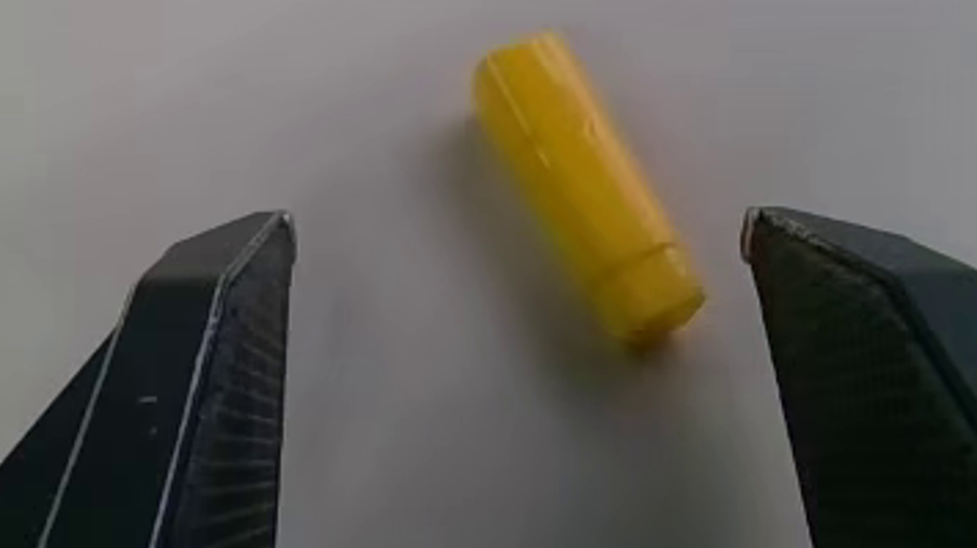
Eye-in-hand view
- Verify: width of the cap at (587,185) > 3 centimeters? Return a boolean.
- false
- Please, the length of the cap at (587,185) in cm? Reply in plain English.
- I'd put the cap at (587,185) at 3.6 centimeters.
